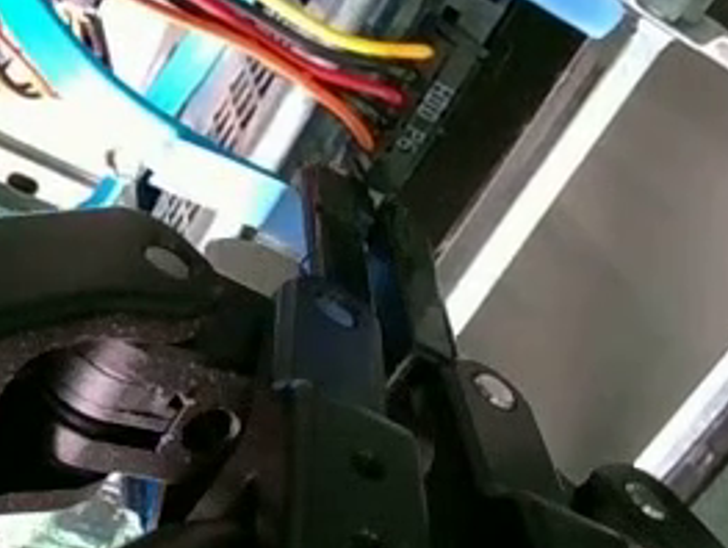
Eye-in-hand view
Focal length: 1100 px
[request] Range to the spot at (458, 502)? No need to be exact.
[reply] Approximately 11 cm
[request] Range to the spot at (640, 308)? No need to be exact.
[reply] Approximately 24 cm
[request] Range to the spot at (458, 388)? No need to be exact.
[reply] Approximately 13 cm
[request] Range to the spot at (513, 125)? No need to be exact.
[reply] Approximately 17 cm
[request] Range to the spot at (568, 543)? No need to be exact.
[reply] Approximately 10 cm
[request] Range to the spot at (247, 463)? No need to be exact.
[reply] Approximately 10 cm
